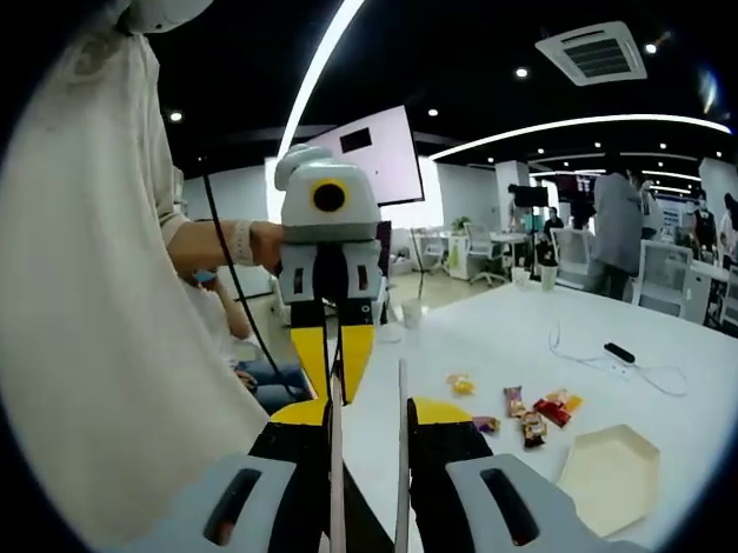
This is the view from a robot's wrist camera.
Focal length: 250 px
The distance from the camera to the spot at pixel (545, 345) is 21.3 in.
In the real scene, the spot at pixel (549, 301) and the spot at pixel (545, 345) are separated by 15.3 in, point to point.
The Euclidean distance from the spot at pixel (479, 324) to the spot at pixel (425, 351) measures 9.4 in.
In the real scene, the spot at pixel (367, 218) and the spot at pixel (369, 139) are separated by 29.9 in, point to point.
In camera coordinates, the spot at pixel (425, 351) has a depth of 25.1 in.
